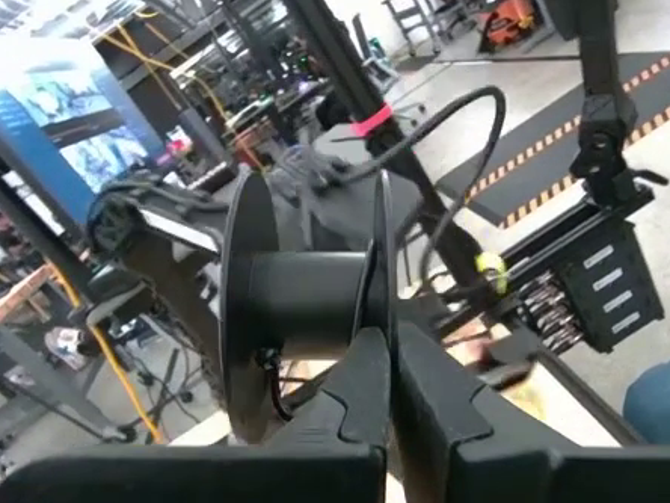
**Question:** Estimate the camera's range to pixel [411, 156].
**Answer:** 60.9 cm, roughly.

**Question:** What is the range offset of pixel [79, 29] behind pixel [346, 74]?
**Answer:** 348.0 cm.

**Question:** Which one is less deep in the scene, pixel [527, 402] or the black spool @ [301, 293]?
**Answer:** The black spool @ [301, 293] is nearer.

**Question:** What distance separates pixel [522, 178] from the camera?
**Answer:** It's roughly 253.7 cm from the lens.

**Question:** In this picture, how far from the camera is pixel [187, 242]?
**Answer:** I'd estimate 45.1 cm.

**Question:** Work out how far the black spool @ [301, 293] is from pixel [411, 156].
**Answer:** Just about 50.5 cm.

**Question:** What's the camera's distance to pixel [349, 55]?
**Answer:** 55.5 cm.

